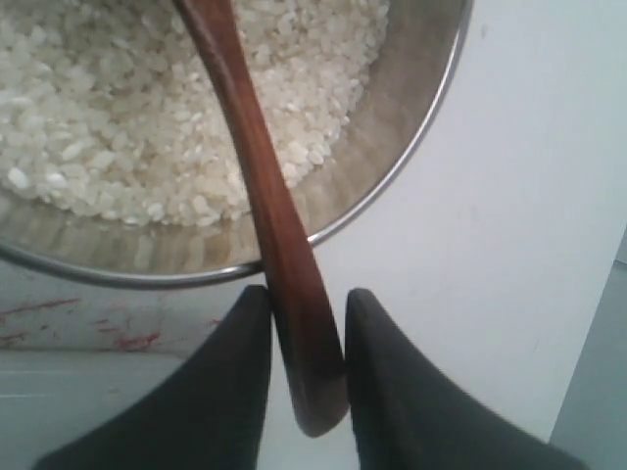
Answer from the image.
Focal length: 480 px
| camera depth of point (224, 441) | 2.9 in |
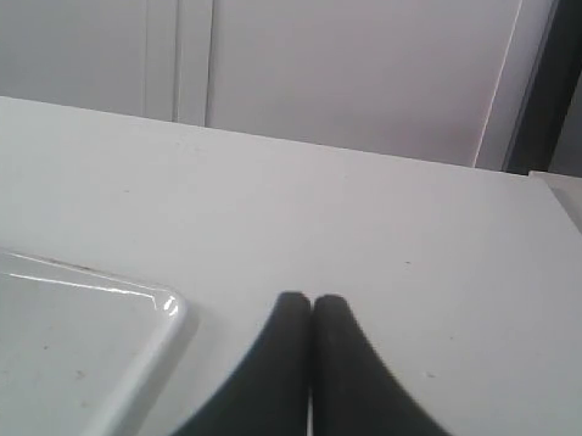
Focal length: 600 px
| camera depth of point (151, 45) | 39.7 in |
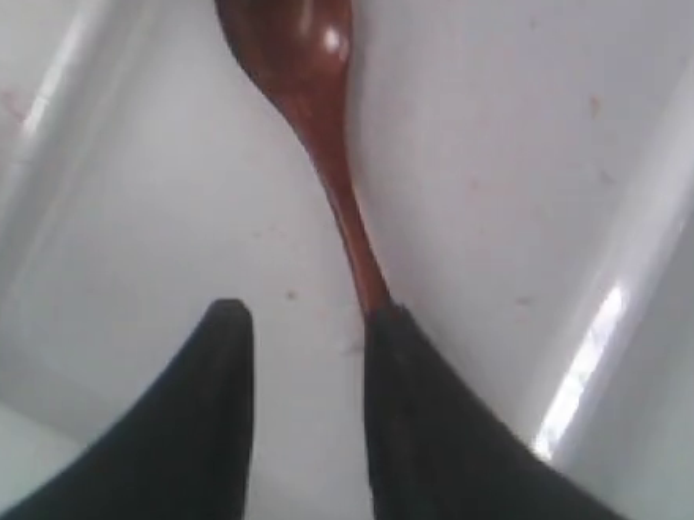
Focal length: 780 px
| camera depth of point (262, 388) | 10.0 in |
